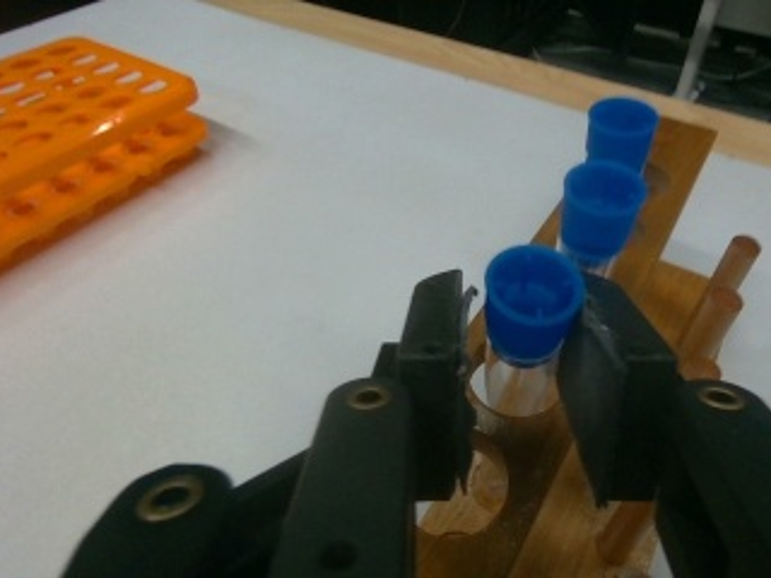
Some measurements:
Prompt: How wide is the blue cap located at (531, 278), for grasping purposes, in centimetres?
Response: 1.5 centimeters

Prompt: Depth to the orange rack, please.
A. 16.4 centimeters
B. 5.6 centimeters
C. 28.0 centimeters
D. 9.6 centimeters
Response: C.

